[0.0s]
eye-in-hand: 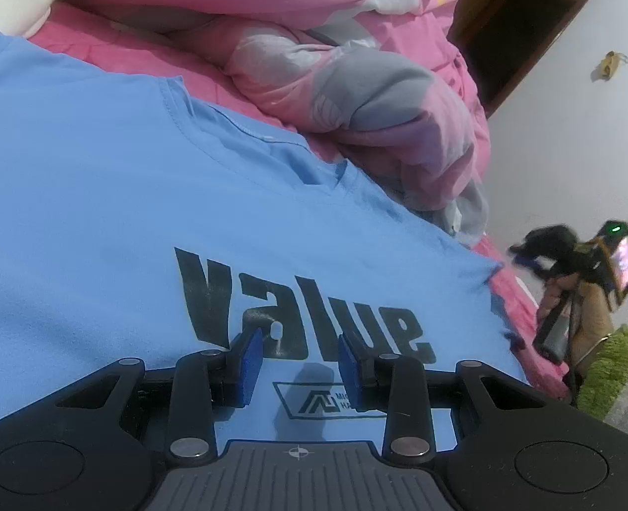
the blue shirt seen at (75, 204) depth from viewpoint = 12.7cm.
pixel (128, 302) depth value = 12.1cm.
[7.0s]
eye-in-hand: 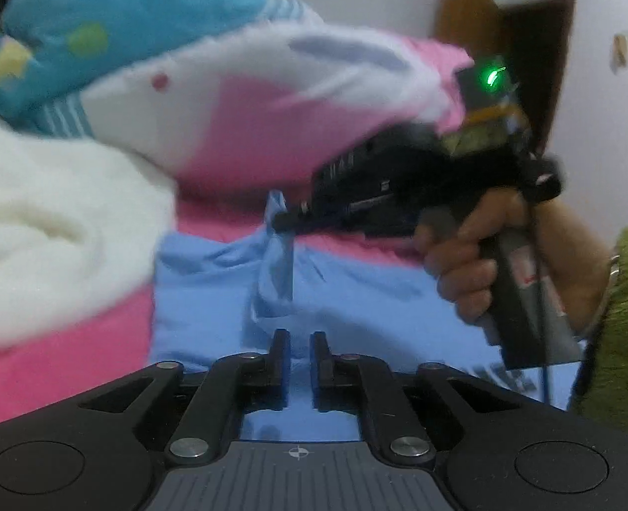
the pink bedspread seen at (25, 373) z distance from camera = 14.9cm.
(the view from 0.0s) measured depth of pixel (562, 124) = 148.9cm.
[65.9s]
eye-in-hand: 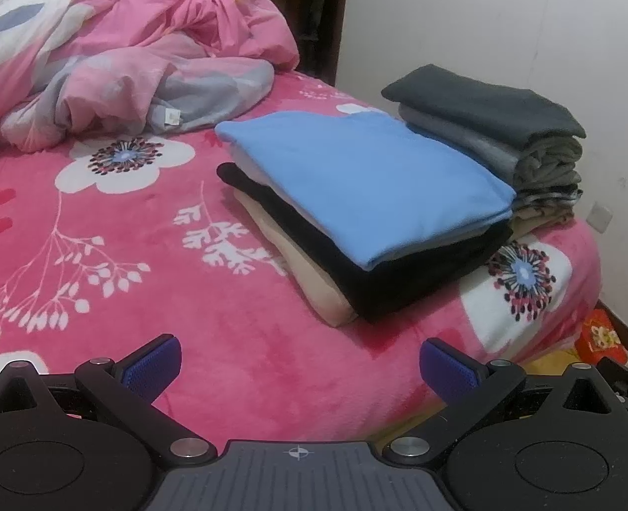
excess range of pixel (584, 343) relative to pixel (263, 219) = 53.6cm.
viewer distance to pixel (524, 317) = 38.5cm.
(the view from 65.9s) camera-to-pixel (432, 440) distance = 6.3cm.
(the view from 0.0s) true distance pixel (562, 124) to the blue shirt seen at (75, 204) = 202.4cm.
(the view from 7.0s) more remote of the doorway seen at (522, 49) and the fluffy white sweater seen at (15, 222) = The doorway.
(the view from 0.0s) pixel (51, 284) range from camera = 10.0cm.
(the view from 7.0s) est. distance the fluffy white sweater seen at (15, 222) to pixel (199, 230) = 21.2cm.
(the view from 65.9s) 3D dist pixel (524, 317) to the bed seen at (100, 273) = 47.2cm.
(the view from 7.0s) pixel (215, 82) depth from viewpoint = 37.1cm.
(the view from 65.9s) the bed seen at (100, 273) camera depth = 33.5cm.
